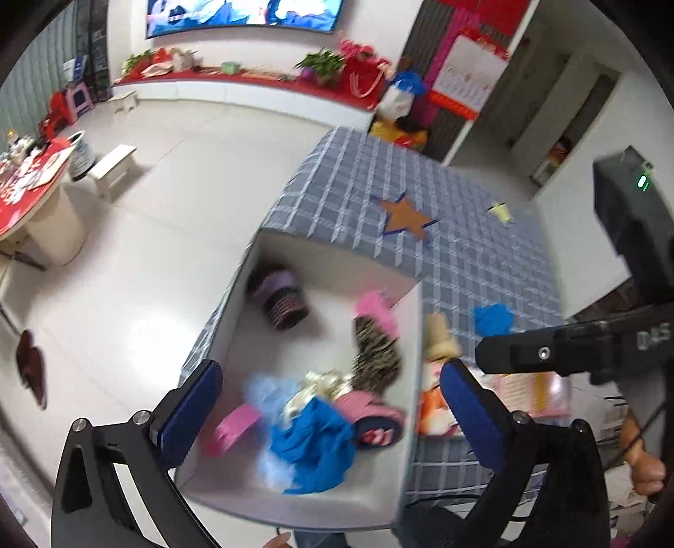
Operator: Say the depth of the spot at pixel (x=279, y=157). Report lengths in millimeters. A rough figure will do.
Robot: 1353 mm
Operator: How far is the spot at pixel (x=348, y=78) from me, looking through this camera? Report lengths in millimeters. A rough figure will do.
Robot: 1313 mm
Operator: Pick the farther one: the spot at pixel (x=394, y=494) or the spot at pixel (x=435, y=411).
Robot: the spot at pixel (x=435, y=411)
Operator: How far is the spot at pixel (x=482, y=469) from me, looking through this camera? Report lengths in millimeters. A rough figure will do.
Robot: 274 mm
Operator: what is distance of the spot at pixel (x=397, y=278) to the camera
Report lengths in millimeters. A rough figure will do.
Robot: 309 mm
